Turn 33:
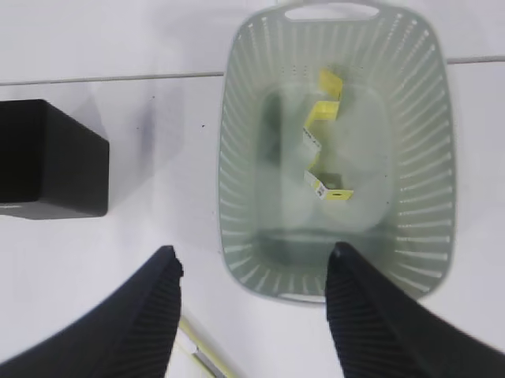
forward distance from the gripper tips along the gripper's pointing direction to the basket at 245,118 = 22.5 cm
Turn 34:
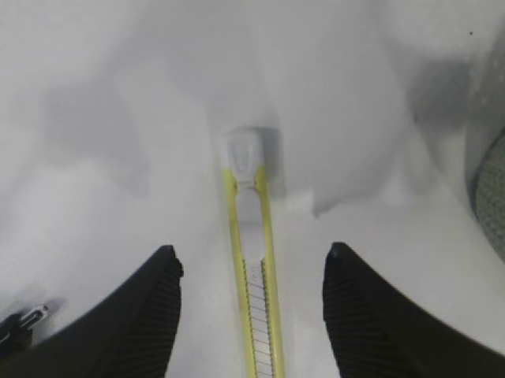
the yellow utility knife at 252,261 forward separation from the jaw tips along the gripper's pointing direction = 1.5 cm
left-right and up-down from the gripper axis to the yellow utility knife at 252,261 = 0.1 cm to the right and 1.3 cm down
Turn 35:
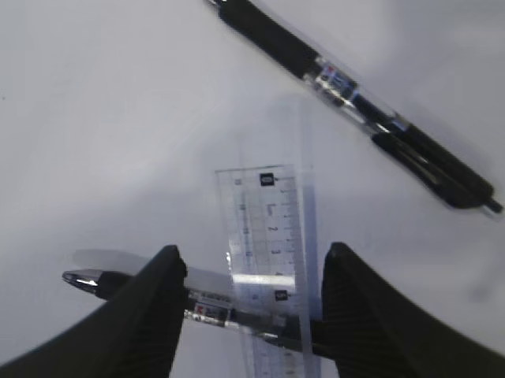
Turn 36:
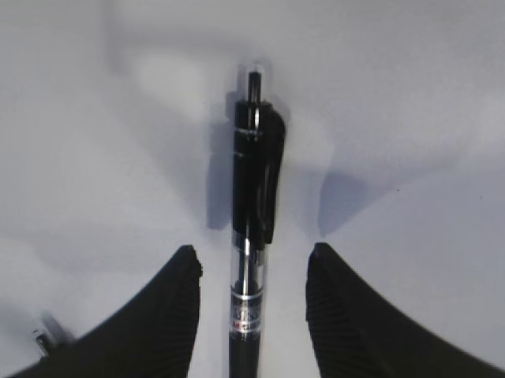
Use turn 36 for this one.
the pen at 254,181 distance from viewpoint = 12.2 cm
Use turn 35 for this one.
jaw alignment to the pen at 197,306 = 2.2 cm to the left and 4.6 cm down
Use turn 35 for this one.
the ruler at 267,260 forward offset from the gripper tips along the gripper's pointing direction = 2.6 cm
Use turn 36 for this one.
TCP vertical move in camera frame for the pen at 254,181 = up
